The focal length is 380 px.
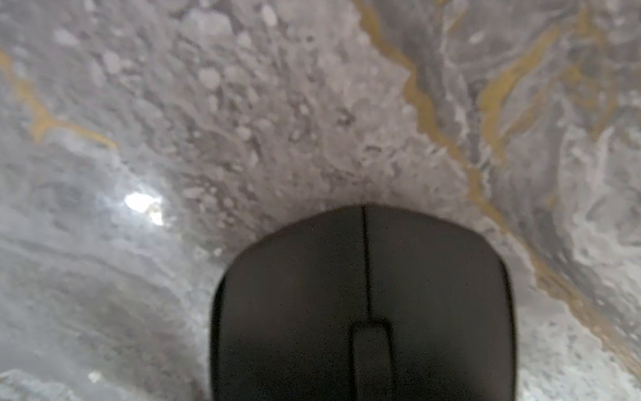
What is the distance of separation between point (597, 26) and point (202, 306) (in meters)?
0.088

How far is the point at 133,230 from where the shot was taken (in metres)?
0.073

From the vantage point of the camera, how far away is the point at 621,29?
0.194 feet

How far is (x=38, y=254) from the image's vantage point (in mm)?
75

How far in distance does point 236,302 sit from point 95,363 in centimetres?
4.8

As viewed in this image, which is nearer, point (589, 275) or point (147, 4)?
point (147, 4)

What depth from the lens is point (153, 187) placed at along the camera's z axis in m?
0.070

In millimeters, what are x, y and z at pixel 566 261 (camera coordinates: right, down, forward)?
(54, 13, 79)

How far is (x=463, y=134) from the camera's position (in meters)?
0.066

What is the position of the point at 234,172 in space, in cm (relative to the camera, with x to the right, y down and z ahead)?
(-1.5, -0.5, 6.9)

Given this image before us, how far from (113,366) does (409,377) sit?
2.67 inches

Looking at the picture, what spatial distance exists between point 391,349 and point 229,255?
3.6cm

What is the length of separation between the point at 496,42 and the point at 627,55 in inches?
0.92

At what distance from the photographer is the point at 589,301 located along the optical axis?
0.084m

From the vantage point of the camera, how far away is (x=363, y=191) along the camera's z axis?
0.233ft

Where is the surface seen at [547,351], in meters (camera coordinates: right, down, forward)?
(0.058, 0.036, 0.090)

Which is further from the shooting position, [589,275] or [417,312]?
[589,275]

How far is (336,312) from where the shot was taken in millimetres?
60

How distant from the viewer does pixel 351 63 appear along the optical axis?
6.1 cm
